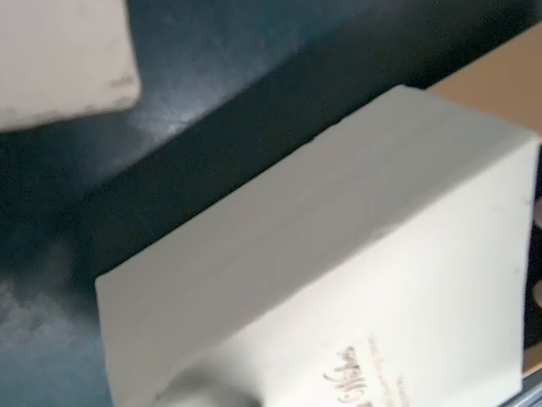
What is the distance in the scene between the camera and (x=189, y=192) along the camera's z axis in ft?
0.405

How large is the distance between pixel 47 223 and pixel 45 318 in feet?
0.107

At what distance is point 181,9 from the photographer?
0.101m

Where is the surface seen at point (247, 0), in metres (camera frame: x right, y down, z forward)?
(-0.007, -0.051, 0.110)

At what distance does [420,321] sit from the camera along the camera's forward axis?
11.9 centimetres

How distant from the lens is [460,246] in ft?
0.370

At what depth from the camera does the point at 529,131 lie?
0.108 meters

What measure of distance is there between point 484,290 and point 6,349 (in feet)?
0.468

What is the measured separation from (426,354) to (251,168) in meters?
0.071

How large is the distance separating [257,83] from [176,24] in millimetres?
29

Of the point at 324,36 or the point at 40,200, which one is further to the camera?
the point at 324,36

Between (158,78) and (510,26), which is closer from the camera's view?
(158,78)

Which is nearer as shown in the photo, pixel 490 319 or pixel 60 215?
pixel 60 215

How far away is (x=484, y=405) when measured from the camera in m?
0.162

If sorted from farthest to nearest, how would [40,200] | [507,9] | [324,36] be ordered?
[507,9] → [324,36] → [40,200]

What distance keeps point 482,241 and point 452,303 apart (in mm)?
18

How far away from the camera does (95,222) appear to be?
11.4 cm

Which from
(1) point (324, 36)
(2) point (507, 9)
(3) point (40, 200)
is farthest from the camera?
(2) point (507, 9)

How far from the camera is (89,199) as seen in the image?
110 mm

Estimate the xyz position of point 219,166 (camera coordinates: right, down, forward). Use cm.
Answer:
(-1.7, -1.1, 12.4)

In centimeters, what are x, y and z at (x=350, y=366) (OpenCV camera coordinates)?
(2.0, 4.2, 11.7)

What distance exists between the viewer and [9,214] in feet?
0.327

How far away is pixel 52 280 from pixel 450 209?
0.364ft
